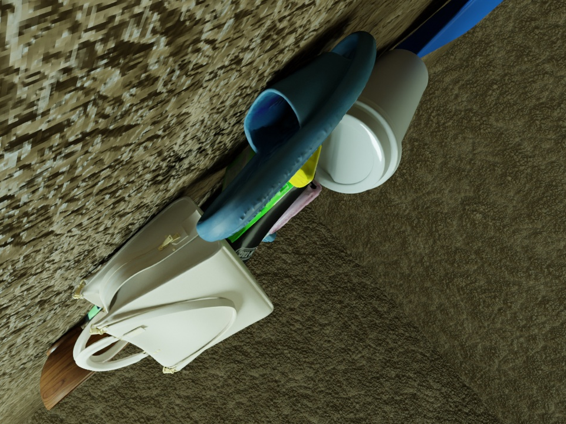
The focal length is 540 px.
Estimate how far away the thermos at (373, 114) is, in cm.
70.6
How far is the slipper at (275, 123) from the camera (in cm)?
43.1
